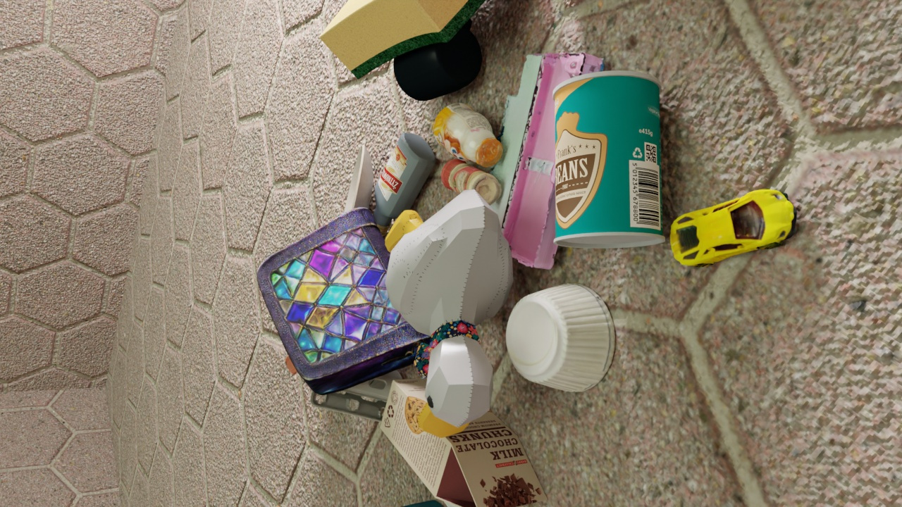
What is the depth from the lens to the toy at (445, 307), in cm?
70.3
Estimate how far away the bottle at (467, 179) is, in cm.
80.0
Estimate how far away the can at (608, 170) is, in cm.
60.1
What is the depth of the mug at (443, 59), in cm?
86.0
